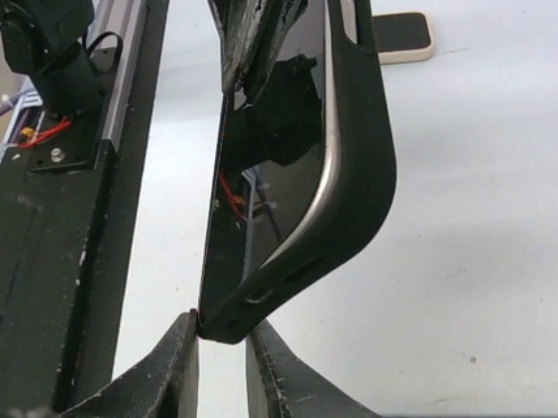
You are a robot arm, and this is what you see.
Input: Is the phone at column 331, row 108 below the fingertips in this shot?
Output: no
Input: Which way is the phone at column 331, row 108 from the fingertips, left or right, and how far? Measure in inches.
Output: 0.8 in right
